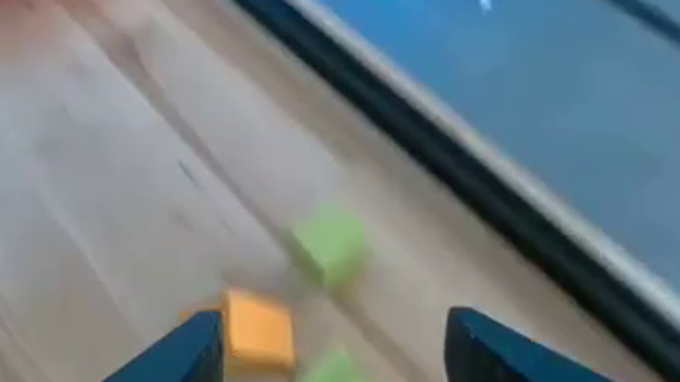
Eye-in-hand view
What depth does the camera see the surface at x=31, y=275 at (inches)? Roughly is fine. 13 in
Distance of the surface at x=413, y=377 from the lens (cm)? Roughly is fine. 31 cm
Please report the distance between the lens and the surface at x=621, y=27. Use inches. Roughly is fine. 69 in
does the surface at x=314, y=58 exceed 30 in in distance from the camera nope
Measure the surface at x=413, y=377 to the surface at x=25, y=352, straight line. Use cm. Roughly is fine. 20 cm
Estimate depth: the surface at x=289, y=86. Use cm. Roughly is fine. 41 cm
